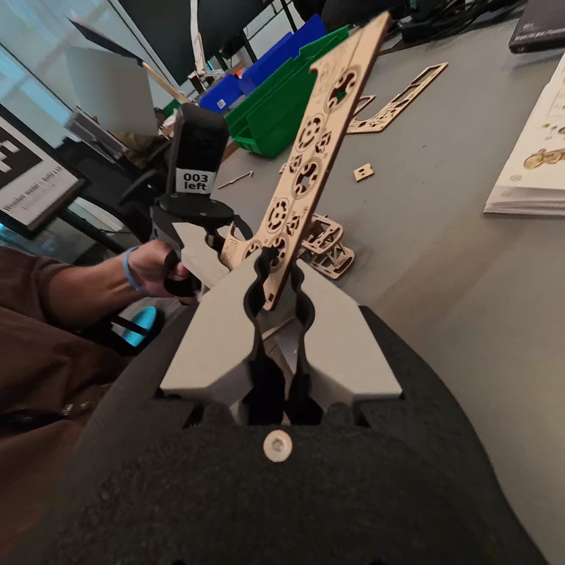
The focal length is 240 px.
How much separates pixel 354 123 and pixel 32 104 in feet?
18.57

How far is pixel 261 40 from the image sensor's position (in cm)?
413.6

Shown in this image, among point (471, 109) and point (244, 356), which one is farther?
point (471, 109)

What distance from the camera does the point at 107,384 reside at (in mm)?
299

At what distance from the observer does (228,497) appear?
43 mm

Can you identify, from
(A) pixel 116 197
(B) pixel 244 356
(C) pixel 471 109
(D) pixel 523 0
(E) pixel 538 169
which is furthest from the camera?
(A) pixel 116 197

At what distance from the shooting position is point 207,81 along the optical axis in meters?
2.27

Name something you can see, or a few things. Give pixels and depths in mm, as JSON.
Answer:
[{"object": "partly built wooden model", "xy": [327, 247], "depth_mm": 230}, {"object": "grey table", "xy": [428, 275], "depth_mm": 209}, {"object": "instruction booklet", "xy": [535, 152], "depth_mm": 188}, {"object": "sheet", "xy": [315, 152], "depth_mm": 136}]

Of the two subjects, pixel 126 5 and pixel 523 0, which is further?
pixel 126 5

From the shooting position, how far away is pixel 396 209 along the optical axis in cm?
27.2

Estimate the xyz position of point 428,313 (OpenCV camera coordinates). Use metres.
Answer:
(0.118, 0.025, 0.191)

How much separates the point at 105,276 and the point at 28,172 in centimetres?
43.2

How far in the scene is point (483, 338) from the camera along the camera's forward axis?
0.16 metres

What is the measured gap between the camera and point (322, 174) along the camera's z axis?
128mm

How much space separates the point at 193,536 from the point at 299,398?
0.586 ft

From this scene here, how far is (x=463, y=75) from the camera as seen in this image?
0.35m

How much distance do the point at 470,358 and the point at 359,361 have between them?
0.14 meters

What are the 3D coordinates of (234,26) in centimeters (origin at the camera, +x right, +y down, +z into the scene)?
(-58.9, -315.3, 291.8)
